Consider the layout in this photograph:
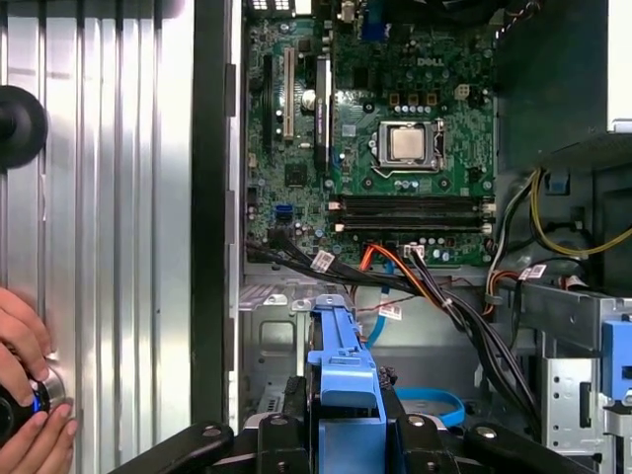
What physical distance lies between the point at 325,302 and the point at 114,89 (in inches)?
13.15

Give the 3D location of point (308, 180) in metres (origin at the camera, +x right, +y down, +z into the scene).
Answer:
(-0.006, -0.061, 0.384)

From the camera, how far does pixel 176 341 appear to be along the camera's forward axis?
15.85 inches

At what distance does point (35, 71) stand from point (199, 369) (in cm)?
37.9

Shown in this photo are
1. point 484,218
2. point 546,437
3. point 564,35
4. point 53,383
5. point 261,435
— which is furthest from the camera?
point 53,383

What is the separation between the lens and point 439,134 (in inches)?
15.11

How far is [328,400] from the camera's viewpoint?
12.4 centimetres

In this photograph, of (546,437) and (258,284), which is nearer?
(546,437)

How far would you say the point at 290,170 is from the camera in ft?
1.256

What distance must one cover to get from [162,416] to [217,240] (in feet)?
0.894

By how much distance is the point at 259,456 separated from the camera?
92 mm

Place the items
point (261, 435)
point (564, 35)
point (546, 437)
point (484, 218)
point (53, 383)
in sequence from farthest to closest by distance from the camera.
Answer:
1. point (53, 383)
2. point (484, 218)
3. point (564, 35)
4. point (546, 437)
5. point (261, 435)

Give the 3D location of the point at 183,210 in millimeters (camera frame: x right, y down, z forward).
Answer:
(-136, -33, 403)

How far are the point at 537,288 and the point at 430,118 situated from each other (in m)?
0.188

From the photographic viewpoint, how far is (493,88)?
0.388 metres

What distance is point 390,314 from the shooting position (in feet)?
1.128

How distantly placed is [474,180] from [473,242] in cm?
6.1

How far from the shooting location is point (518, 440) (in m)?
0.102

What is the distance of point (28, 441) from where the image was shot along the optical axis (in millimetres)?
364

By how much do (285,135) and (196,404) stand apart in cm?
24.5

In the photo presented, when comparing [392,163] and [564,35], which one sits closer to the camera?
[564,35]

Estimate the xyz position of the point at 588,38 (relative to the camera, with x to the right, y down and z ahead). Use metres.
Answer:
(0.186, -0.139, 0.263)

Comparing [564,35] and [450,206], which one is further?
[450,206]
